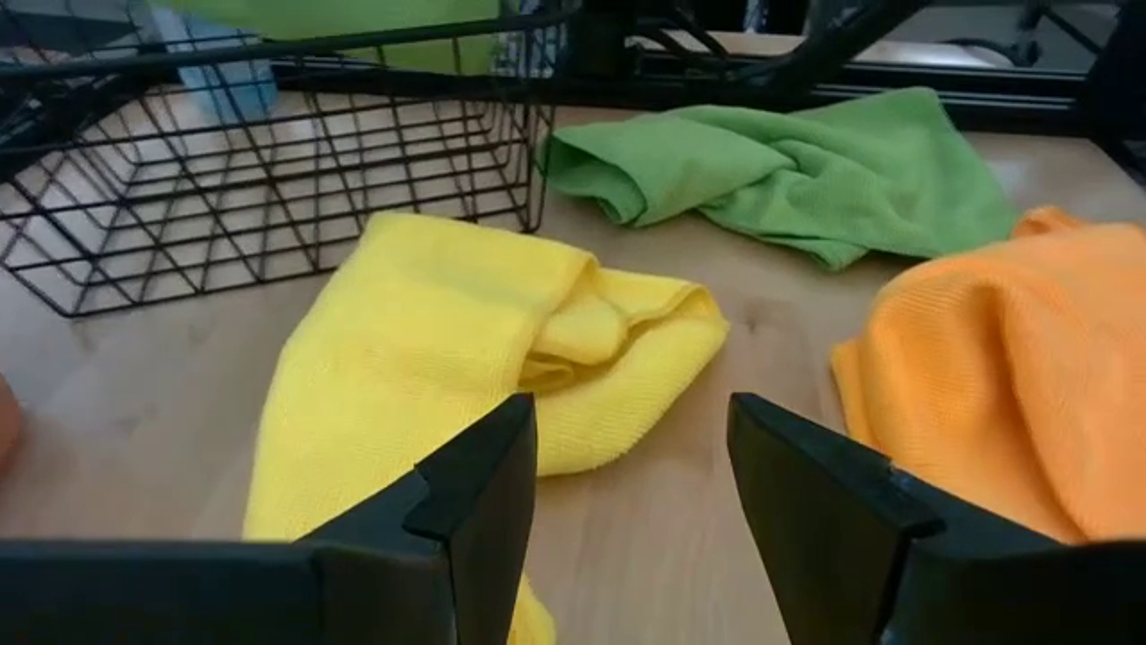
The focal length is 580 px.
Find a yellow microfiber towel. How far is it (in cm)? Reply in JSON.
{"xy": [468, 312], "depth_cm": 22.2}
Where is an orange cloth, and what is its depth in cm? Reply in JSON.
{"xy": [989, 369], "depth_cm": 21.6}
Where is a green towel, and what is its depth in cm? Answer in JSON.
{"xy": [853, 178], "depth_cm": 31.6}
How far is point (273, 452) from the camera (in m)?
0.188
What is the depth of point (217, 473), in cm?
22.6
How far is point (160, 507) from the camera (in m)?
0.216
